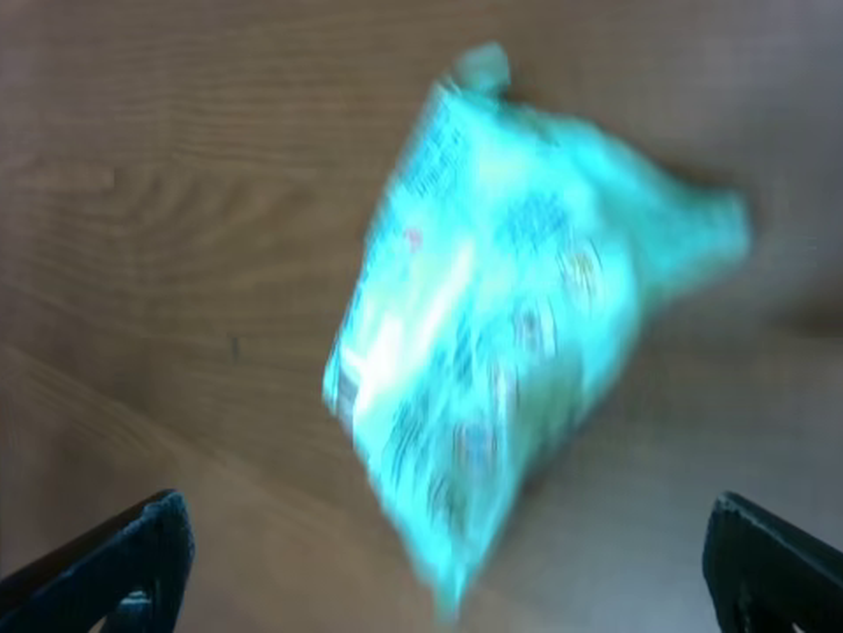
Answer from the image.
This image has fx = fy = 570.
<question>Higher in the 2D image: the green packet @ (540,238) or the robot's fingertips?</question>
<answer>the green packet @ (540,238)</answer>
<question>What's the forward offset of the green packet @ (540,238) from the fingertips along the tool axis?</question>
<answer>5.4 cm</answer>
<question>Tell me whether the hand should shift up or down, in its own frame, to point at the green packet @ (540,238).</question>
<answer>up</answer>
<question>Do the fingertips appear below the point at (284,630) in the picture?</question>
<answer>no</answer>
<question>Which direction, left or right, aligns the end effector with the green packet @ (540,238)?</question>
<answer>right</answer>
